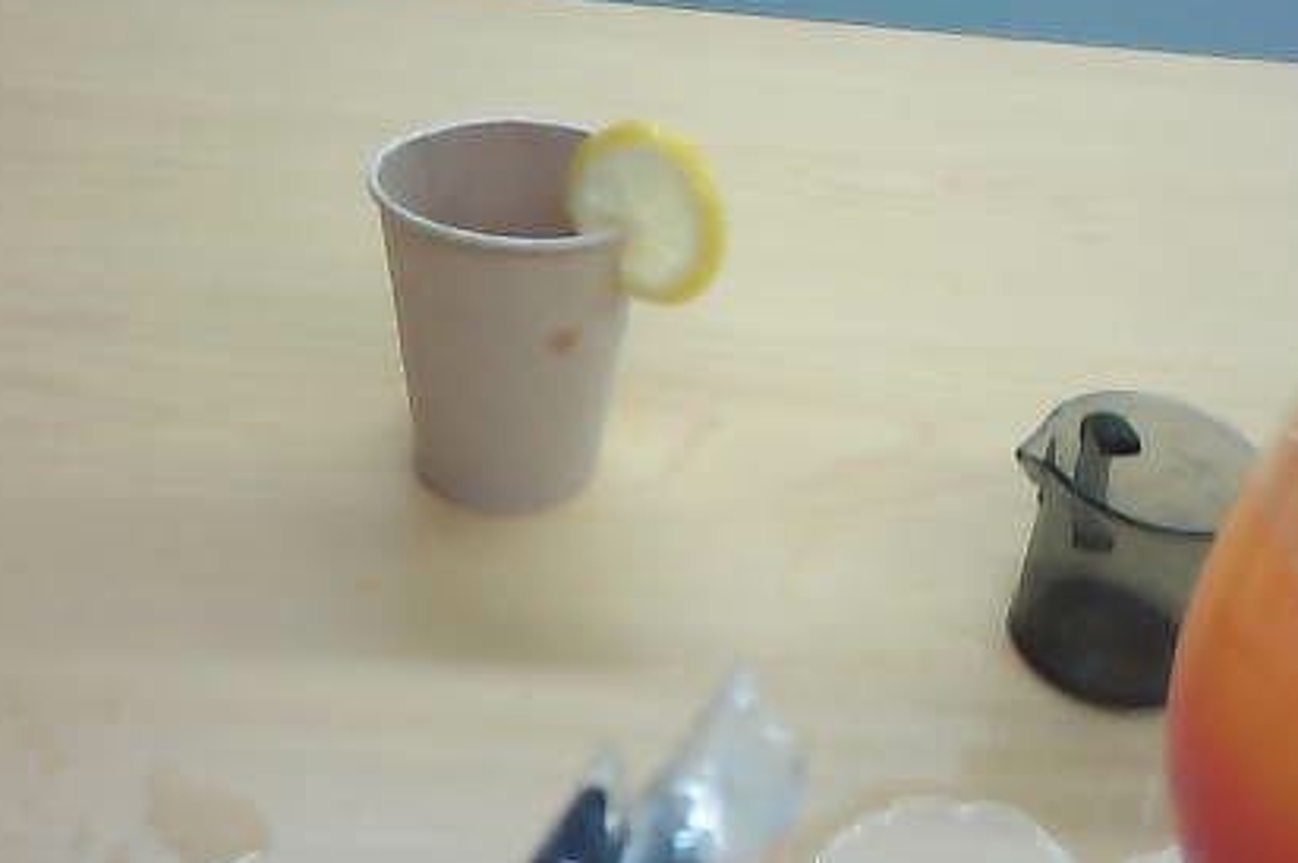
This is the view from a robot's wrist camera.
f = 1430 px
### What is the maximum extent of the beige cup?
~11.0 cm.

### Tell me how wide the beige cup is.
~6.0 cm.

